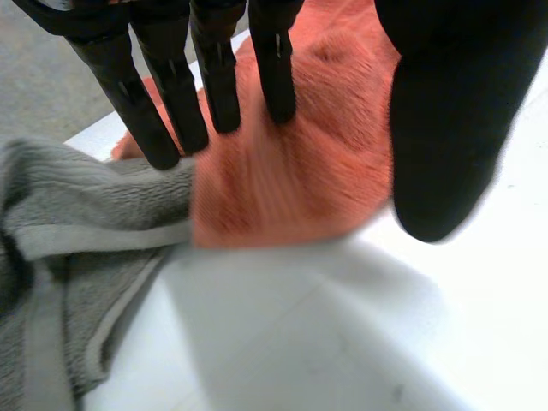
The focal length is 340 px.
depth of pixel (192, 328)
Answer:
159 mm
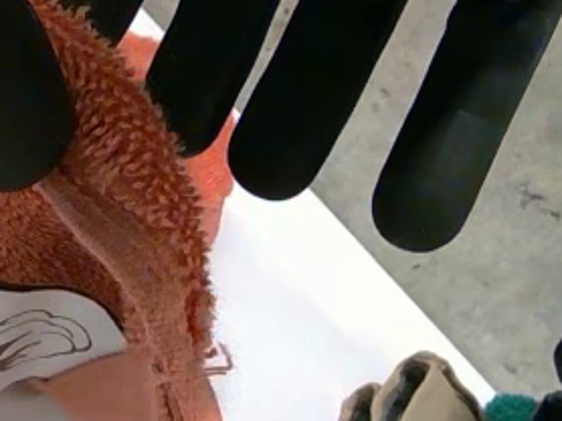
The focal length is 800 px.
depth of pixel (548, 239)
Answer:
576 mm
